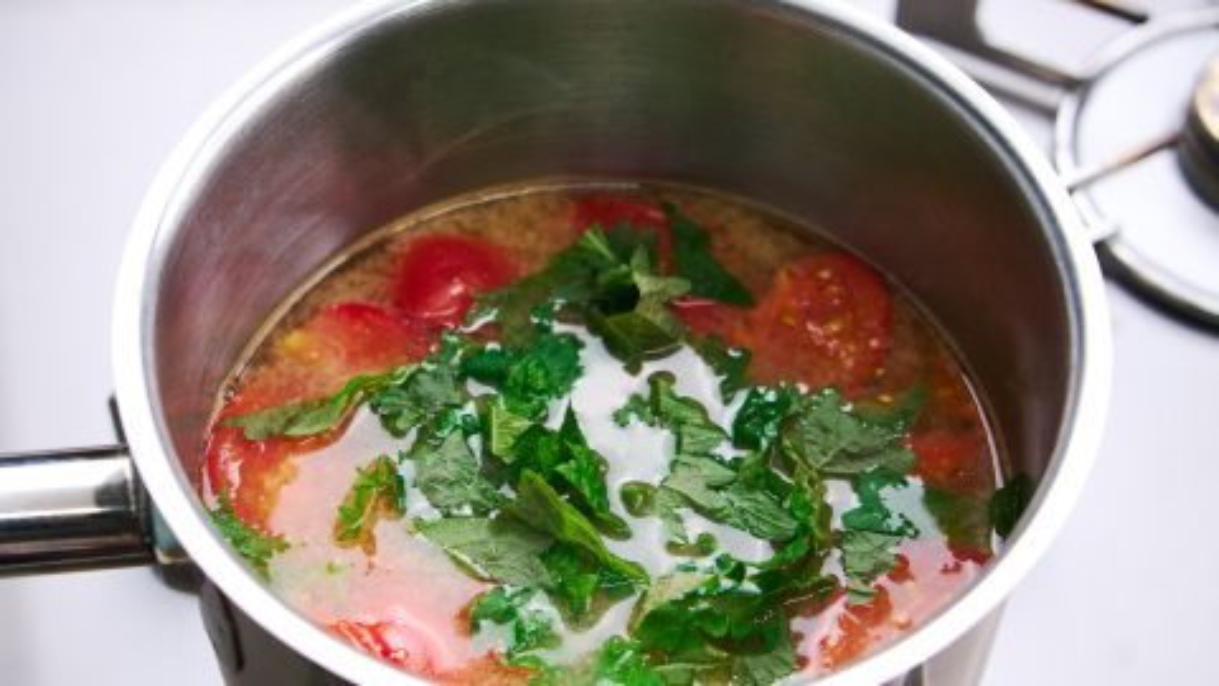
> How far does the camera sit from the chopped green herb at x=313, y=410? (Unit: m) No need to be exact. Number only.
0.57
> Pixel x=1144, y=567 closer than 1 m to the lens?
Yes
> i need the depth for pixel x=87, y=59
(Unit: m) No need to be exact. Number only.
0.69
